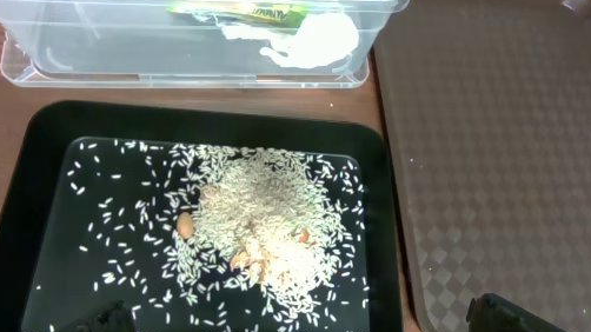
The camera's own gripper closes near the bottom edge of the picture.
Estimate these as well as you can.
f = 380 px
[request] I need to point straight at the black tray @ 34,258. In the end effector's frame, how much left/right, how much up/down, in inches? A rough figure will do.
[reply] left by 7 / down by 4
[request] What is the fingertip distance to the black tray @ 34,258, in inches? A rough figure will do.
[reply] 10
